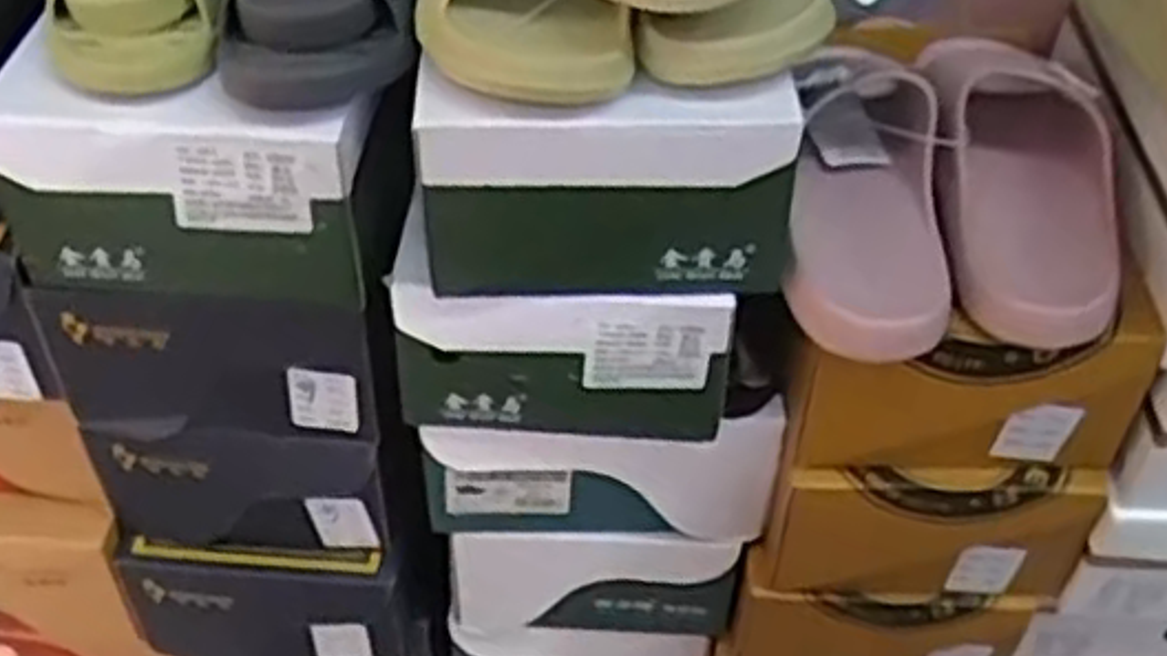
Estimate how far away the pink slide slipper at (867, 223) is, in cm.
73.0
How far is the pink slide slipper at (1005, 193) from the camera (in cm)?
74.8
